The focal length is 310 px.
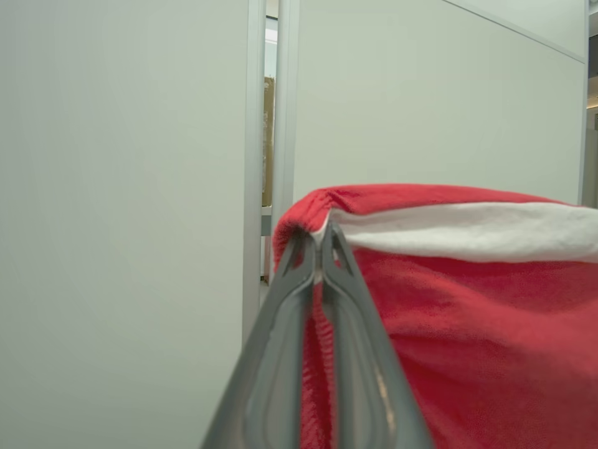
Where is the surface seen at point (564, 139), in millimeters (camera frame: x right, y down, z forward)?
(804, -258, 872)

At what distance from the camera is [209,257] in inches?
21.38

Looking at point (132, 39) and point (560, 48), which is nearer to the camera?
point (132, 39)

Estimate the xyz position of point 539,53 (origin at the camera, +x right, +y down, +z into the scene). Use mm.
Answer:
(692, -493, 818)

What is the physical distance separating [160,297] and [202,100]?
349mm

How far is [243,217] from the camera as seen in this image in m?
0.573

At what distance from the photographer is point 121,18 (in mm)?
486

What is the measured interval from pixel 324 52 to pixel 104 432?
78.0 cm

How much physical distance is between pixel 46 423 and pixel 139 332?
0.188 metres

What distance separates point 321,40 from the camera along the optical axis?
1.940 feet

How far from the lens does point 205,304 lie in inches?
21.19

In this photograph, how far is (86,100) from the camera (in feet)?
1.562

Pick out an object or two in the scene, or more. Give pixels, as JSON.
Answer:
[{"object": "garment", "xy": [500, 312]}]

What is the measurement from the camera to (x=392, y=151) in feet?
2.195

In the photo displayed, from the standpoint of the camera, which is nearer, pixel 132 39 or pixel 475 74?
pixel 132 39

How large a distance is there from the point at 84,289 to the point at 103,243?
2.92 inches

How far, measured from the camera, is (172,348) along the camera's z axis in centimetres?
52.1
